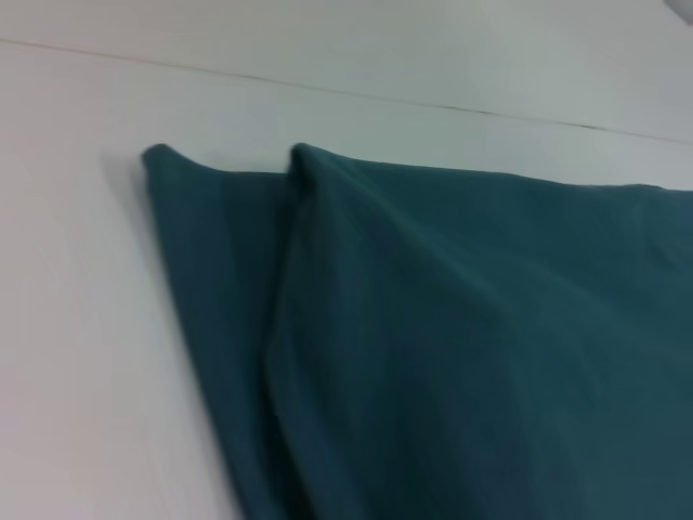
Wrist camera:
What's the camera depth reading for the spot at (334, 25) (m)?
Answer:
Approx. 0.448 metres.
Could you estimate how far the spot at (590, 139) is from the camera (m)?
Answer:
Approx. 0.503 metres.
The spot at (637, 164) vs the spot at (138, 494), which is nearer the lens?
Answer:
The spot at (138, 494).
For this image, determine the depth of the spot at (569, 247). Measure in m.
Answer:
Approx. 0.379 metres.
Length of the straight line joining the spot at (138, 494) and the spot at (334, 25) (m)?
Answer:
Approx. 0.348 metres.
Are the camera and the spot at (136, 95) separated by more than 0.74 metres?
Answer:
No.
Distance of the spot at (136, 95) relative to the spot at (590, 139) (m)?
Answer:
Approx. 0.344 metres.
